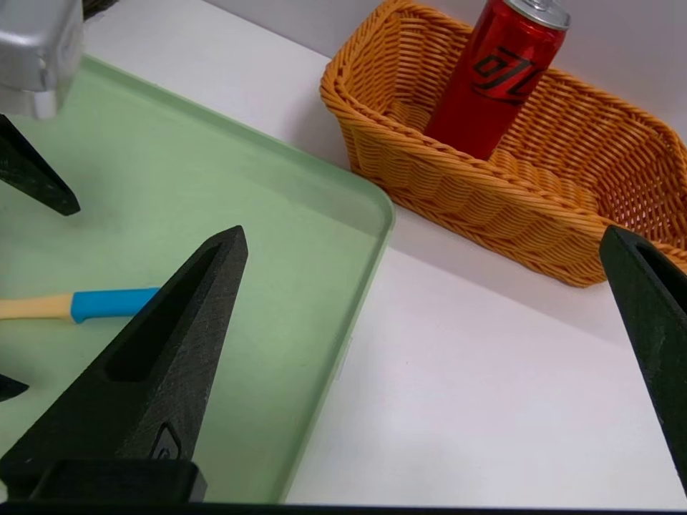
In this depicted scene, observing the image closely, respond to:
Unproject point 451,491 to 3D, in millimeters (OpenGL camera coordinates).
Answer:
(60, -130, -251)

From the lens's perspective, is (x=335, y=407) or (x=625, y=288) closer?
(x=625, y=288)

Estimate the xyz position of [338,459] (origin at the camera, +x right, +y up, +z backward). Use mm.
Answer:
(-2, -109, -249)

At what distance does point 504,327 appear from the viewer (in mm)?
328

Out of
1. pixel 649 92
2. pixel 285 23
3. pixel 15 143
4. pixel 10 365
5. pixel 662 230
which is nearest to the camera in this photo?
pixel 15 143

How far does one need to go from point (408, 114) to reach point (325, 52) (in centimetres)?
12.0

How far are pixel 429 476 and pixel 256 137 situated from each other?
0.893ft

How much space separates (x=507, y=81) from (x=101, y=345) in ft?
0.945

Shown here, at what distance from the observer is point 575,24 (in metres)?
0.380

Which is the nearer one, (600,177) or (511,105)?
(511,105)

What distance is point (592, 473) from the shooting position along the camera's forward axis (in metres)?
0.275

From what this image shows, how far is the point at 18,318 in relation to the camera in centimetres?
25.0

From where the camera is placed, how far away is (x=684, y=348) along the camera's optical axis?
2.95 inches

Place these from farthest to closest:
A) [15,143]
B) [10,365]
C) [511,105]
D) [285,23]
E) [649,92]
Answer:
[285,23]
[649,92]
[511,105]
[10,365]
[15,143]

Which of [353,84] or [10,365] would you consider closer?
[10,365]

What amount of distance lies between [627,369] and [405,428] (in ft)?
0.621

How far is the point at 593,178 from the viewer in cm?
43.2

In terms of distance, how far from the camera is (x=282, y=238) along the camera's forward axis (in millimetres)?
328

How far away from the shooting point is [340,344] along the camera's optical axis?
289mm

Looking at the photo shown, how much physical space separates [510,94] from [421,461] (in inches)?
9.41

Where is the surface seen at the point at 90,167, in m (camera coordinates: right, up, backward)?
(-0.170, 0.061, -0.327)

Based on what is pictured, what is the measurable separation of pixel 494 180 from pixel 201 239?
194 mm

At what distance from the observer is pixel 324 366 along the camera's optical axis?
0.278m
